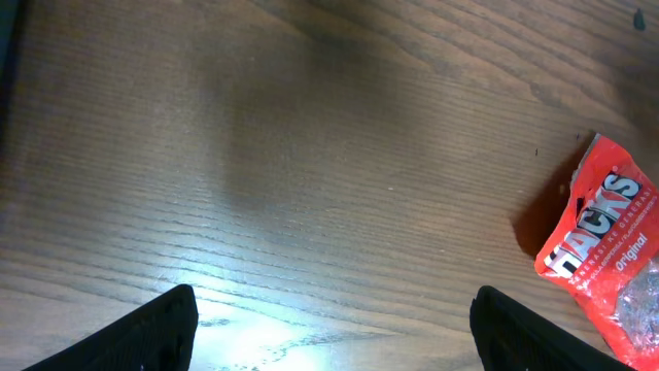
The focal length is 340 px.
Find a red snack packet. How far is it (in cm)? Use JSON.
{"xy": [595, 259], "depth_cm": 22.1}
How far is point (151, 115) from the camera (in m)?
0.193
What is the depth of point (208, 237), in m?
0.202
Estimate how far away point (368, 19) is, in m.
0.217
